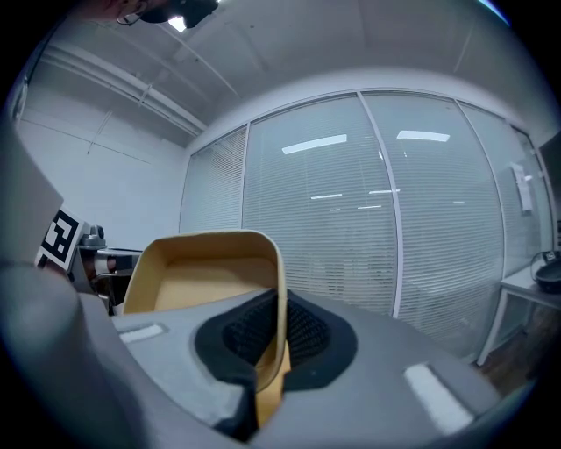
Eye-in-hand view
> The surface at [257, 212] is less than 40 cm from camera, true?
No.
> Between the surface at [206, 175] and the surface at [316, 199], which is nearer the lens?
The surface at [316, 199].
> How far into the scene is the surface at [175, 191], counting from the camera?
Around 158 cm.
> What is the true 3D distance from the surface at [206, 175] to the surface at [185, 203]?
Around 48 cm.
